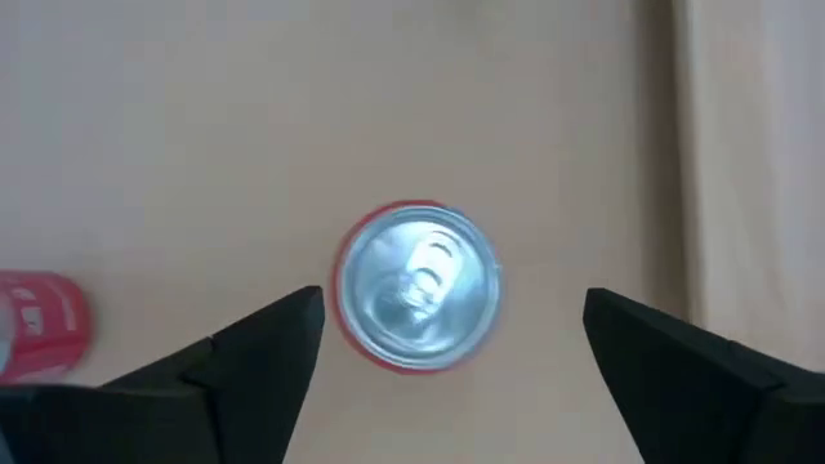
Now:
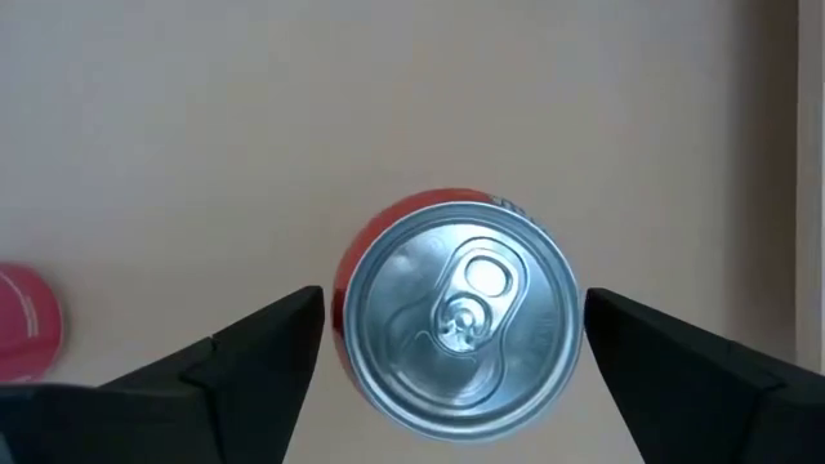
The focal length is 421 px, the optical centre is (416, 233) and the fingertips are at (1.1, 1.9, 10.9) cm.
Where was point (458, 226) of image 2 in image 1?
[418, 223]
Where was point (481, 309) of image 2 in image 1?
[435, 281]
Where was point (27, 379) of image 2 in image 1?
[61, 369]
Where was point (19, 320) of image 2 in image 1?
[60, 316]
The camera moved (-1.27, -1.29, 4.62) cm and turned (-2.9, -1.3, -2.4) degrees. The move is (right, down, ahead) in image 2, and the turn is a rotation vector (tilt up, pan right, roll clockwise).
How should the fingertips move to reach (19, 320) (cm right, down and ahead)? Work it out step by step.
In image 1: (60, 316)
Lens distortion: small
Corrected for the turn = (60, 316) rotated by (2.9, 1.3, 2.4) degrees = (76, 278)
Disparity in x = 76 - 19 = 57 px
Pixels from centre = 76 - 416 = -340 px
Depth = (focal length · move right - pixels from centre · move ahead) / disparity = (421 · (-1.27) - (-340) · 4.62) / 57 = (-534.67 - (-1570.8)) / 57 = 1036.13 / 57 = 18.2 cm
Right of the camera ≈ -17.4 cm
Down from the camera ≈ 3.8 cm
From the fingertips = (right, down, depth) - fingertips = (-17.4, 3.8, 18.2) - (1.1, 1.9, 10.9) = (-18.5, 1.9, 7.3) cm
Would the fingertips close on that exact spot? no
